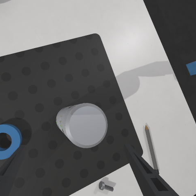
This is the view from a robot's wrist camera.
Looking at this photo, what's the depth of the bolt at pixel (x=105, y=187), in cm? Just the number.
28.5
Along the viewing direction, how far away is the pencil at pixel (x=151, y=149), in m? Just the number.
0.342
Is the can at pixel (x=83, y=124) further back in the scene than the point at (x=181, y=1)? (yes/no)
no
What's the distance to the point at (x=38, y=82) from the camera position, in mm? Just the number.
262
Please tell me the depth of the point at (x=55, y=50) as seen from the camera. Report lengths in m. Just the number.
0.283
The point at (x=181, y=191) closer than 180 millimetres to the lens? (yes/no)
no
